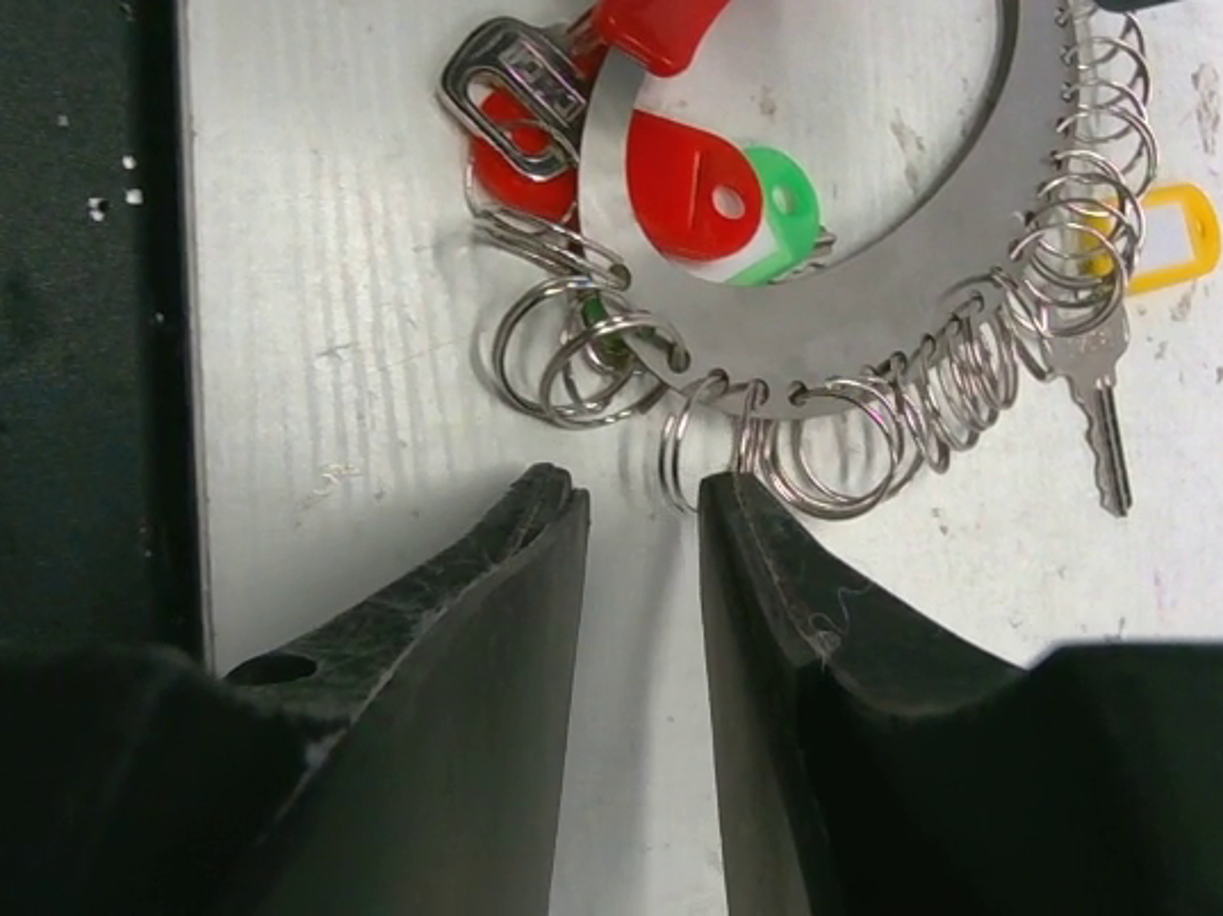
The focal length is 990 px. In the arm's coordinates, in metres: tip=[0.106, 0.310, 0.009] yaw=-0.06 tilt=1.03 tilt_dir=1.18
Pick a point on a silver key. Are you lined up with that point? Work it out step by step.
Silver key: at (1085, 356)
Spot straight below the gripper: (612, 486)
Gap right in the picture ≈ 0.112 m
Gap up in the picture ≈ 0.026 m
Picture right, in the arm's axes = (cos(yaw), sin(yaw)) = (cos(-0.06), sin(-0.06)) = (0.998, -0.060)
Picture up, in the arm's axes = (-sin(yaw), cos(yaw)) = (0.060, 0.998)
Move = gap right * picture right + gap up * picture up = 0.112 * (0.998, -0.060) + 0.026 * (0.060, 0.998) = (0.113, 0.019) m
Target = tip + move = (0.106, 0.310) + (0.113, 0.019) = (0.219, 0.329) m
Distance to move = sqrt(0.113^2 + 0.019^2) = 0.115 m
Lined up (within 0.02 m)? 0.115 >= 0.02, so no
